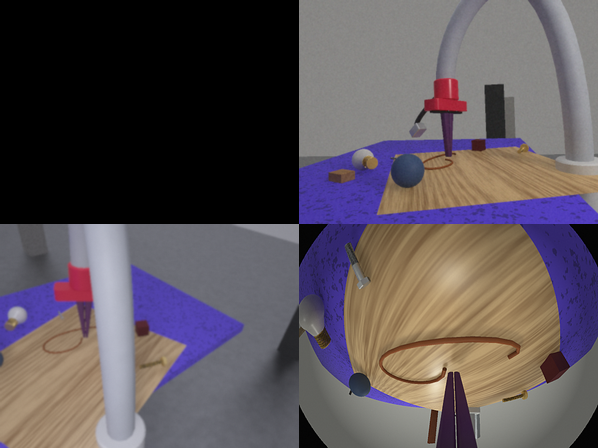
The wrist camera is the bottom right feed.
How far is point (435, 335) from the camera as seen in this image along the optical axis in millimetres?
81

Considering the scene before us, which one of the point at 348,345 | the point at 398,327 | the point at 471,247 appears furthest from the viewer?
the point at 348,345

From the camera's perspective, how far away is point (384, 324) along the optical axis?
3.01 inches

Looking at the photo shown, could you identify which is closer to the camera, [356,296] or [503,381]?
[356,296]

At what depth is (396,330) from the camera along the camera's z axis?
0.262ft

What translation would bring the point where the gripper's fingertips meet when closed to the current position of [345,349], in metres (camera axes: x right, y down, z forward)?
(-0.187, -0.017, 0.010)

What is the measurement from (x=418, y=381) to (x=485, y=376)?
9.7cm

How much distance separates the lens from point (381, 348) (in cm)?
9.8

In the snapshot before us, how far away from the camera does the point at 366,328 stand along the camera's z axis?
0.081 metres

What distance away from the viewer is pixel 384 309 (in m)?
0.067

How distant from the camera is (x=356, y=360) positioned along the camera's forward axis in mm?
130

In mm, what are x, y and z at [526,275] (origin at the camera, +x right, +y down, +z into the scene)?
(50, -39, 44)

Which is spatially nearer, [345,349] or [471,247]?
[471,247]

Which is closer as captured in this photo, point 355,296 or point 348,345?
point 355,296

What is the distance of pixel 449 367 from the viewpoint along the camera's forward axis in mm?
110

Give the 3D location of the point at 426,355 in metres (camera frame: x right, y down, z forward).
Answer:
(-0.022, 0.020, 0.099)

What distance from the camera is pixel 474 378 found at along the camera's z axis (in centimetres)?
12.5

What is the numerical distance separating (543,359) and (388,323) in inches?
7.57

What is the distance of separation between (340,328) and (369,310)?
8.3 centimetres

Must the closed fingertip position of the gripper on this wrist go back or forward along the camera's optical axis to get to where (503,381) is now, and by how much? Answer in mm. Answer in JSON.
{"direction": "forward", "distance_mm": 31}

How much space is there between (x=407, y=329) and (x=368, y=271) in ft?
0.187

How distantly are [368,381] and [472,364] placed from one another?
0.222 metres

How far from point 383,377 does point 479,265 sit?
0.703ft

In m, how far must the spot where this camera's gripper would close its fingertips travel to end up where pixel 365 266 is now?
0.128

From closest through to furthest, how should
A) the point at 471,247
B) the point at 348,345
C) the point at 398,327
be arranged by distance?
1. the point at 471,247
2. the point at 398,327
3. the point at 348,345

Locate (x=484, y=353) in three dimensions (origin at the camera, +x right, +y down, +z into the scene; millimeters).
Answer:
(34, 17, 92)
